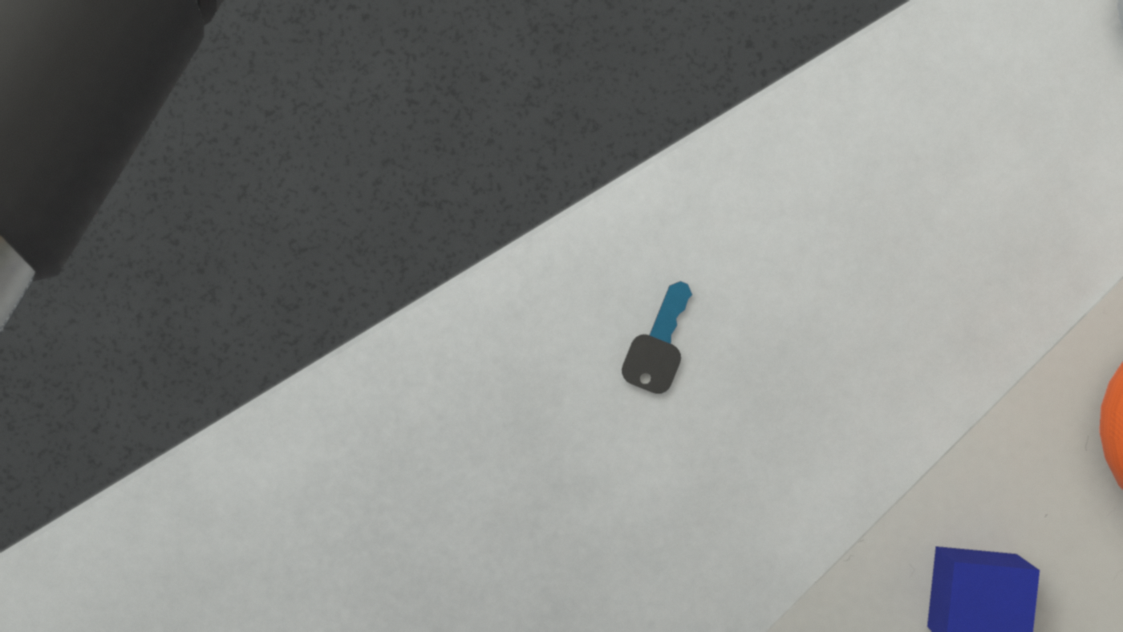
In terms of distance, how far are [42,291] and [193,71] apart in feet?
0.67

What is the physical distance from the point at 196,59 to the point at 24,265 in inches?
42.40

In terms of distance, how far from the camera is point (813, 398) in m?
0.60

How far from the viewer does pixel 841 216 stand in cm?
59.9

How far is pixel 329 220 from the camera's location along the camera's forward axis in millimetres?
1295

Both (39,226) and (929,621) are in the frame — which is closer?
(39,226)

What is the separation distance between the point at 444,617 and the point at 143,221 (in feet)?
2.50

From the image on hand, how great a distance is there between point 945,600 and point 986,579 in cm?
1.6

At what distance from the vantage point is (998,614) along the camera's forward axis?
574 mm

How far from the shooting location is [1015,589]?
57.4 cm

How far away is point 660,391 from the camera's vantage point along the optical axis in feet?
1.96

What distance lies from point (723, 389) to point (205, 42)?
794mm

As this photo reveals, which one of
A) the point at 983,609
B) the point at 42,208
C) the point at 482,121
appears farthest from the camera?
the point at 482,121

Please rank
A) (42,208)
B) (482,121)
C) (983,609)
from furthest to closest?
(482,121) > (983,609) > (42,208)

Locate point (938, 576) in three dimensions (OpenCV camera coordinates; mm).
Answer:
(132, 91, 594)

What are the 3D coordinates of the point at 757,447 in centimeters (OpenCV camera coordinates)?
(7.0, 4.7, 60.3)

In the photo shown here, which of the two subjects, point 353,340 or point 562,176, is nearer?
point 353,340

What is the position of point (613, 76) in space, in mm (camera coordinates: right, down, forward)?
(39, -182, 1289)

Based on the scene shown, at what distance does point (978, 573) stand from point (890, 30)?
19.0 centimetres

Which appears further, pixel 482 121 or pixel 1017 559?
pixel 482 121

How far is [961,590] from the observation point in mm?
574

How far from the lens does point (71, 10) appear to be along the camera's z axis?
0.23 m

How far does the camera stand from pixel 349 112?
1.29 meters
